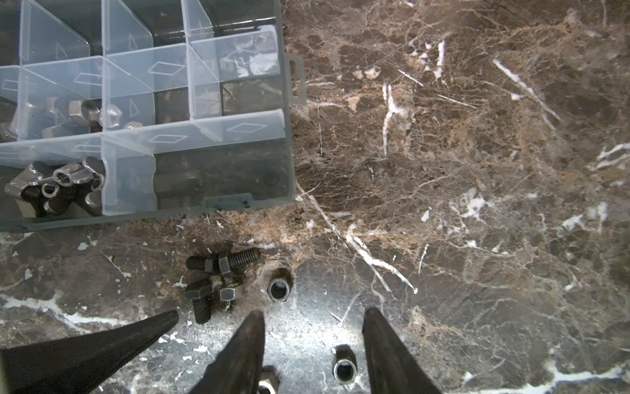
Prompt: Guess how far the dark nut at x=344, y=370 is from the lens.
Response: About 20.0 cm.

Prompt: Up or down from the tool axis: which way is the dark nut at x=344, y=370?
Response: Down.

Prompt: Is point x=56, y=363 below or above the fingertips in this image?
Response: Below.

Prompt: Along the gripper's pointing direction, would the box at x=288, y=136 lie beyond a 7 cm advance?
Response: Yes.

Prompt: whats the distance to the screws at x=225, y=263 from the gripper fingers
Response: About 13.2 cm.

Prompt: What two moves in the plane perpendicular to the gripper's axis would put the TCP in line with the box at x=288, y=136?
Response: 2.2 cm left and 4.8 cm up.

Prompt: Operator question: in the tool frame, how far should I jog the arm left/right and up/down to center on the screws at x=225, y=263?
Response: 8.1 cm left and 5.3 cm down.

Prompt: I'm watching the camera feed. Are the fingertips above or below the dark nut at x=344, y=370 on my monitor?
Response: Above.

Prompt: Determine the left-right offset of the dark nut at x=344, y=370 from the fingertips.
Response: 2.6 cm right.

